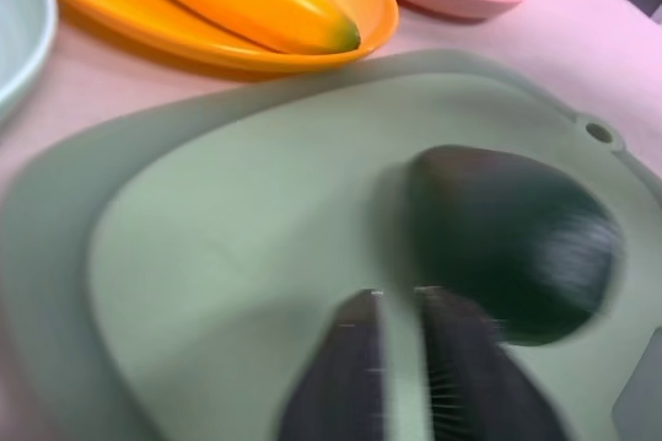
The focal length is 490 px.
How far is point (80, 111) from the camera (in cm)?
17.2
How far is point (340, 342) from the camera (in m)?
0.08
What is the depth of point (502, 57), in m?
0.34
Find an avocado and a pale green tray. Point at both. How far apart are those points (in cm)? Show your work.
Avocado: pixel (515, 254), depth ≈ 14.4 cm
Pale green tray: pixel (209, 247), depth ≈ 15.0 cm
Difference in the image plane ≈ 9.3 cm
Depth difference = 15.0 - 14.4 = 0.6 cm
Straight-line distance = √(difference in the image plane² + depth difference²) = √(9.3² + 0.6²) = 9.3 cm
